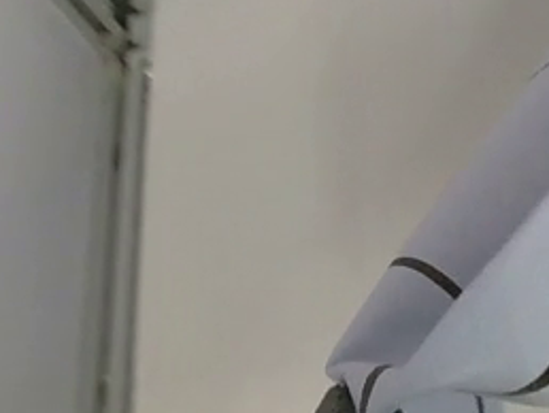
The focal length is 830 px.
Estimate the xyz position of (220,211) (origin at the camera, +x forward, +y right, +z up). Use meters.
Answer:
(0.456, -0.028, -0.004)

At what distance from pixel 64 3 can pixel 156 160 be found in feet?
0.486

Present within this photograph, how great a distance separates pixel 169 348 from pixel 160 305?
26mm

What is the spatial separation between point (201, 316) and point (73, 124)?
0.613 feet

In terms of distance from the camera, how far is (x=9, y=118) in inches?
19.58

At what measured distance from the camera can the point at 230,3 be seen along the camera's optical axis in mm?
532

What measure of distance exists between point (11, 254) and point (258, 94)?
16.2 cm

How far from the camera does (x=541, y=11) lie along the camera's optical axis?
0.432 m

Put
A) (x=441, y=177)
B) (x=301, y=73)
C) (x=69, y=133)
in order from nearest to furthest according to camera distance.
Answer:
(x=441, y=177) < (x=301, y=73) < (x=69, y=133)

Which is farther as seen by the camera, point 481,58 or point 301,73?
point 301,73

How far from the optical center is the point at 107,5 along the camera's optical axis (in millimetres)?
590

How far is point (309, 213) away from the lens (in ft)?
1.414

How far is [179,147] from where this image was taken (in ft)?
1.610

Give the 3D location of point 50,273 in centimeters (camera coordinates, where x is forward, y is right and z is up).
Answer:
(49.6, -12.9, -4.0)

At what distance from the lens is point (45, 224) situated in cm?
50.3

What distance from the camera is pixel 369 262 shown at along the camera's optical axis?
0.402m

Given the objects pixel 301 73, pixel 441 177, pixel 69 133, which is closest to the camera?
pixel 441 177

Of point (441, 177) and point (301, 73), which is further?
point (301, 73)

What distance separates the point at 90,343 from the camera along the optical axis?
19.84 inches

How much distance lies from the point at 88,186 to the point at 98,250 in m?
0.046

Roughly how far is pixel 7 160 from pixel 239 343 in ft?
0.581

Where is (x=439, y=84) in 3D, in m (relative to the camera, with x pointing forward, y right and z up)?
(0.437, 0.087, 0.063)

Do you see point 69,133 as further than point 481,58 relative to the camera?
Yes
